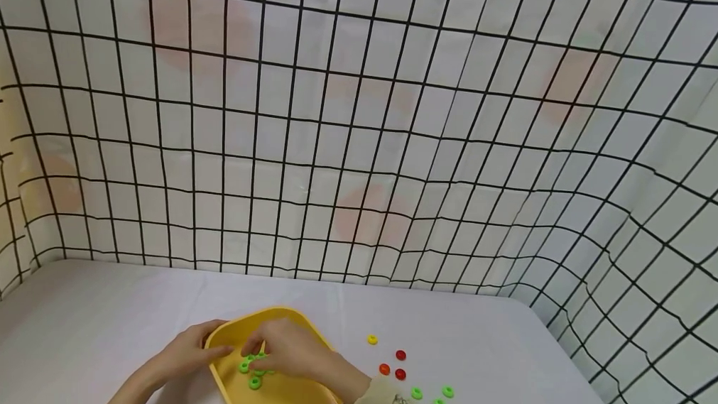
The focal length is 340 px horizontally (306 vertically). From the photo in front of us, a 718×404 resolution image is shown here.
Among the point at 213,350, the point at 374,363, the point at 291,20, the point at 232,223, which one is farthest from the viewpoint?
the point at 232,223

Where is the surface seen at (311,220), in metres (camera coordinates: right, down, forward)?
(-0.091, 0.040, 0.655)

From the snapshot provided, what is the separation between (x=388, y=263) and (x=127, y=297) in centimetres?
50.3

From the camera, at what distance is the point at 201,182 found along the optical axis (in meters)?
0.588

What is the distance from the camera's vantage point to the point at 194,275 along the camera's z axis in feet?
2.145

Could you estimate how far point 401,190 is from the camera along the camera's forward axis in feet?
2.102

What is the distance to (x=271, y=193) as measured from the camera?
61.5cm

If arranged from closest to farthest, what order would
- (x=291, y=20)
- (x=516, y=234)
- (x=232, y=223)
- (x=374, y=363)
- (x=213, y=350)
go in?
(x=213, y=350), (x=291, y=20), (x=374, y=363), (x=232, y=223), (x=516, y=234)

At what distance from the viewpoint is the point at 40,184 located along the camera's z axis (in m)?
0.538

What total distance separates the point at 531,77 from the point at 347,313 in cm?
54.1

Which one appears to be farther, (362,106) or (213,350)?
(362,106)

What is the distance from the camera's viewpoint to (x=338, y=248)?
692 mm

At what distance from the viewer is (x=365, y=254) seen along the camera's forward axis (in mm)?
705

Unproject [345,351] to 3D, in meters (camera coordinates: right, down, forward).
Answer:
(-0.023, 0.279, 0.573)

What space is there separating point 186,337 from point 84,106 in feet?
1.405

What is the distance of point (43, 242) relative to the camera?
584mm

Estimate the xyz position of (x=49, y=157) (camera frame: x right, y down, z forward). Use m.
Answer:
(-0.524, -0.085, 0.528)

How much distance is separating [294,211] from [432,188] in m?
0.256

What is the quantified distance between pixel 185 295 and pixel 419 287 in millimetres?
479

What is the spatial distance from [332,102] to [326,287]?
0.409 meters

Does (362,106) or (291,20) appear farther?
(362,106)

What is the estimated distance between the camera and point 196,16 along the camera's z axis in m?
0.468

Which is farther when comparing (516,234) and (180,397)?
(516,234)
